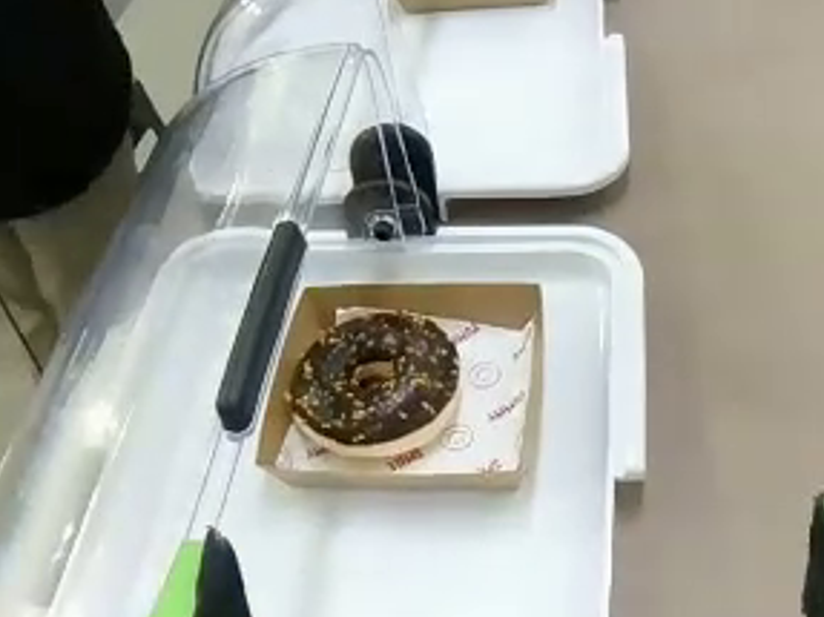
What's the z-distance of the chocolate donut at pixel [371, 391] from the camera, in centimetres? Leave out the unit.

57

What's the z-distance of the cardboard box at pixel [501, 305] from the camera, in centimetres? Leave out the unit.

61

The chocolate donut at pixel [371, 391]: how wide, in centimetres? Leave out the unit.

9

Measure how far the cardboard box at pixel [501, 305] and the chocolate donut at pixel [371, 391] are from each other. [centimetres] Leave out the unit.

10

